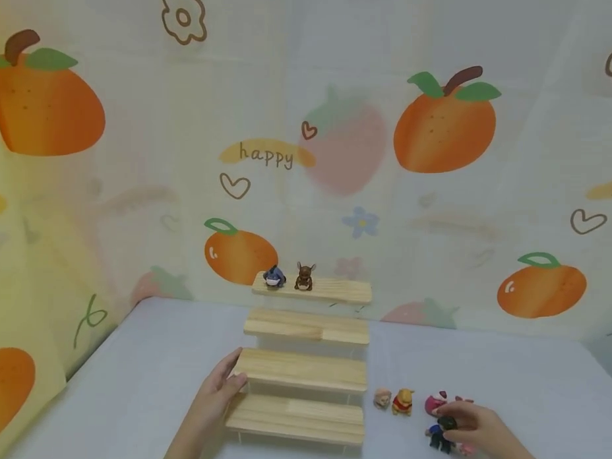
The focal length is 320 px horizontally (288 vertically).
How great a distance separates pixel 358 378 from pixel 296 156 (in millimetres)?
400

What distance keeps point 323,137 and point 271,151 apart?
8.8cm

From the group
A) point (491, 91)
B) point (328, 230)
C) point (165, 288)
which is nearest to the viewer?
point (491, 91)

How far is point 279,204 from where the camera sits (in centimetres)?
58.1

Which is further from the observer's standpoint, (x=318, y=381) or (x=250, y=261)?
(x=250, y=261)

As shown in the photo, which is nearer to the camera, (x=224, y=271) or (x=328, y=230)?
(x=328, y=230)

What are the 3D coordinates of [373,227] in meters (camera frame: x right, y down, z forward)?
(0.124, -0.004, 0.585)

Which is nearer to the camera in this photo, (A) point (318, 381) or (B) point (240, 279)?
(A) point (318, 381)

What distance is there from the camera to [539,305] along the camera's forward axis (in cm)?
63.7

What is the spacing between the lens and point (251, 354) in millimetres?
508

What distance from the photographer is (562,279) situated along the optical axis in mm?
606

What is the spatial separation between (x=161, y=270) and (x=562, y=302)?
85.7 centimetres

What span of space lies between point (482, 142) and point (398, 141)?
13.1 cm

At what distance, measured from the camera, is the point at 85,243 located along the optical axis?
1.858 feet

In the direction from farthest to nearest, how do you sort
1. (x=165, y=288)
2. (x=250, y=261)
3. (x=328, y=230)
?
(x=165, y=288)
(x=250, y=261)
(x=328, y=230)

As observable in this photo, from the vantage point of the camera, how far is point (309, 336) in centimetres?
50.0

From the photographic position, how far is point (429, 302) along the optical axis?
0.69 metres

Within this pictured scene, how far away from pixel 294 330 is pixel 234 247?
0.24 metres

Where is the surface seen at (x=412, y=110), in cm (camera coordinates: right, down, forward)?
(15.3, -19.1, 45.7)

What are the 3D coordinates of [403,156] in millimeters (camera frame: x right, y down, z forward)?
(154, -128, 498)

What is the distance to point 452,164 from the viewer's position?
506mm

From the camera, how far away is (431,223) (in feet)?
1.89

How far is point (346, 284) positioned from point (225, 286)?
12.36 inches
